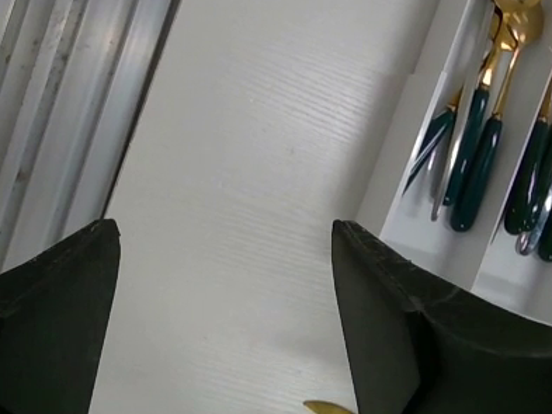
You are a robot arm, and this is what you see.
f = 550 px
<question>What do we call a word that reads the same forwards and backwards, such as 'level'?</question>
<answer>A word that reads the same in both directions is called a palindrome.</answer>
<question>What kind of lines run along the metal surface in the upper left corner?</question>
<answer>Long parallel ridges</answer>
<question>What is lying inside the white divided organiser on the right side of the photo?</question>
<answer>Cutlery with dark green handles is lying inside the white organiser.</answer>
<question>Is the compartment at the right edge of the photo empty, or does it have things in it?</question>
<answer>It has things in it</answer>
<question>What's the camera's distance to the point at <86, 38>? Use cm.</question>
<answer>33.8 centimeters</answer>
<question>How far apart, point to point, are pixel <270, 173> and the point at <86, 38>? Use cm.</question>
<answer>14.8 centimeters</answer>
